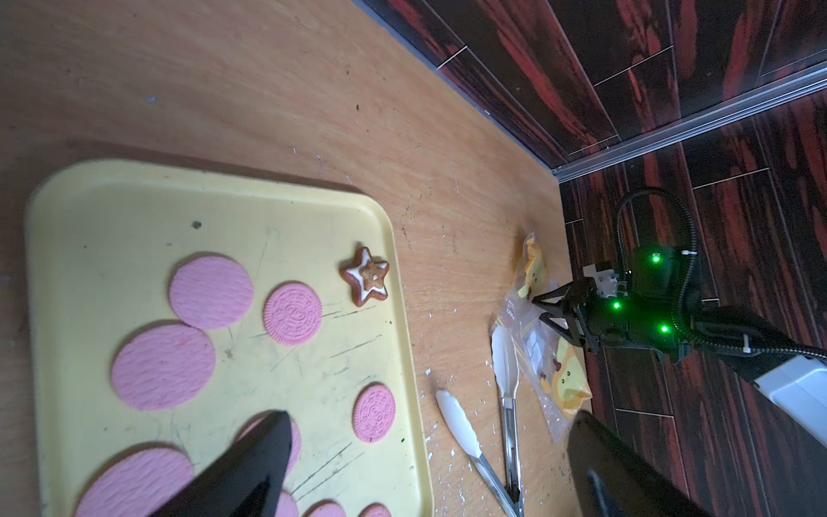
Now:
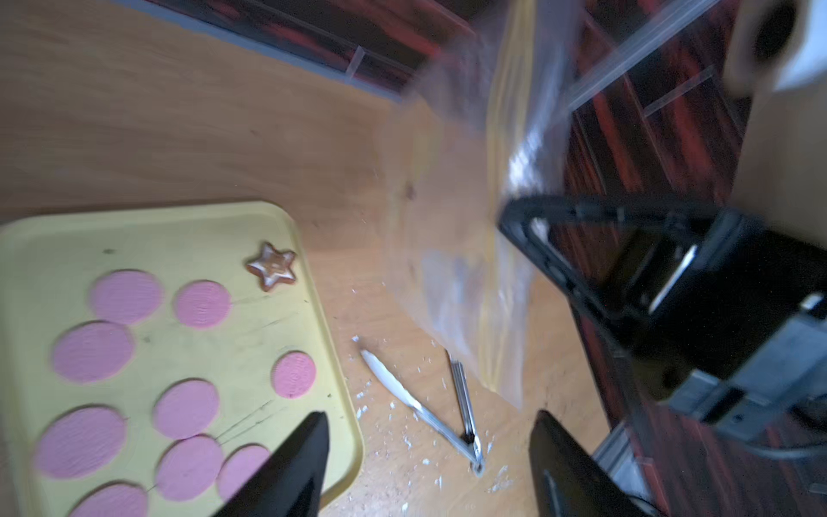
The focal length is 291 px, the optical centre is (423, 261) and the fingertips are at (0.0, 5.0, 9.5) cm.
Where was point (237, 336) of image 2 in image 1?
[323, 358]
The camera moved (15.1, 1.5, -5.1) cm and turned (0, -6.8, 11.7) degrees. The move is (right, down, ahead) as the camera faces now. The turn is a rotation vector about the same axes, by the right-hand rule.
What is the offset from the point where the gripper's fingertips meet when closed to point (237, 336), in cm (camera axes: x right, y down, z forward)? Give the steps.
In image 1: (323, 358)
Lens distortion: small
With the camera's turn undone = (323, 358) rotated by (0, 6.8, -11.7) degrees = (381, 370)
Shift in x = 381 − 237 = 144 px
Pixels from centre = 381 − 423 = -42 px
Depth = (focal length × move right − pixels from centre × move ahead) ÷ shift = (291 × 15.1 − (-42) × (-5.1)) ÷ 144 = (4394.1 − 214.2) ÷ 144 = 4179.9 ÷ 144 = 29.0 cm
Right of the camera ≈ -18.7 cm
Down from the camera ≈ 7.0 cm
From the fingertips = (right, down, depth) − fingertips = (-18.7, 7.0, 29.0) − (0.0, 5.0, 9.5) = (-18.7, 2.0, 19.5) cm
Would the fingertips close on that exact spot? no
